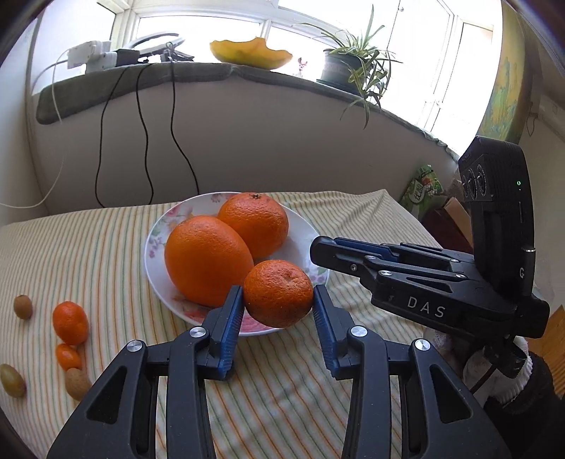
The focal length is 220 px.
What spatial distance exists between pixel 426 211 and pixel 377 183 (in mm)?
252

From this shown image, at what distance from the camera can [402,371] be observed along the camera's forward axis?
6.1 cm

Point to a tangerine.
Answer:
(69, 322)

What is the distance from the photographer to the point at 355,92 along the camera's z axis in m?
0.44

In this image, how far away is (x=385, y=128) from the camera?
20.20 inches

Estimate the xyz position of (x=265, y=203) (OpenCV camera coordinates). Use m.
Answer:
(-0.012, -0.029, 0.202)

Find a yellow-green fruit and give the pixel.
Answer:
(13, 380)

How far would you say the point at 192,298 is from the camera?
0.14 meters

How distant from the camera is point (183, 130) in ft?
1.13

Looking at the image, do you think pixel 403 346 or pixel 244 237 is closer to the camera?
pixel 403 346

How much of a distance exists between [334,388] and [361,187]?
0.62m

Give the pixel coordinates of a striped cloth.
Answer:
(88, 255)

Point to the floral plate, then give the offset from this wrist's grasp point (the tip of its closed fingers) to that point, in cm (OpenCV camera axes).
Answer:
(155, 244), offset (-11.3, -2.6, 4.8)

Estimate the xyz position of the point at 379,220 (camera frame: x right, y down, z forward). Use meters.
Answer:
(0.178, -0.025, 0.353)

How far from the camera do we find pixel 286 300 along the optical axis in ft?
0.33

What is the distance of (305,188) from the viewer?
569 millimetres

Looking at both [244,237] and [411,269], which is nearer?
[411,269]

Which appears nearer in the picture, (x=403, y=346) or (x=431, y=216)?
(x=403, y=346)

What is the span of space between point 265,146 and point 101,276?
39.4 centimetres

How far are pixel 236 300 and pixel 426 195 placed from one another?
819mm

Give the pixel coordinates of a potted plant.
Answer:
(352, 67)

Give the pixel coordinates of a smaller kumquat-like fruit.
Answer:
[67,356]

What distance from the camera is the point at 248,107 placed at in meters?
0.37
